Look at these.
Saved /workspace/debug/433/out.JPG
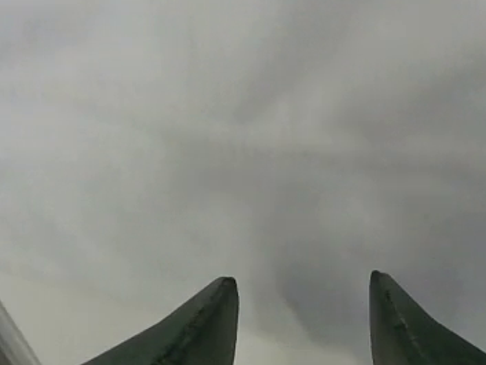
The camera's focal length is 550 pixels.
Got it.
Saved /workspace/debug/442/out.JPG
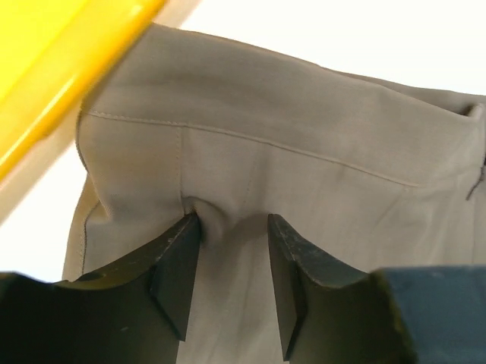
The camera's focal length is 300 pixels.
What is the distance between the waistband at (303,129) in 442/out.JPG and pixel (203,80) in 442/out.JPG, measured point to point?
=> roughly 0.054 metres
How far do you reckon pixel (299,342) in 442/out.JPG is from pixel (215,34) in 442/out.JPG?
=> My estimate is 0.126 metres.
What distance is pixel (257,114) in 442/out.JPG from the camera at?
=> Pixel (257,114) in 442/out.JPG sits about 0.140 metres away.
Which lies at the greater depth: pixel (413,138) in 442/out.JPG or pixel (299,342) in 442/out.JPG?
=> Farther: pixel (413,138) in 442/out.JPG
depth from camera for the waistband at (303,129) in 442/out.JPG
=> Looks like 0.147 metres.
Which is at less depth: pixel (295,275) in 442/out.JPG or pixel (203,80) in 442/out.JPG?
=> The closer one is pixel (295,275) in 442/out.JPG.
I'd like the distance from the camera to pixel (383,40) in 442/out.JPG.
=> It's about 0.152 metres away.
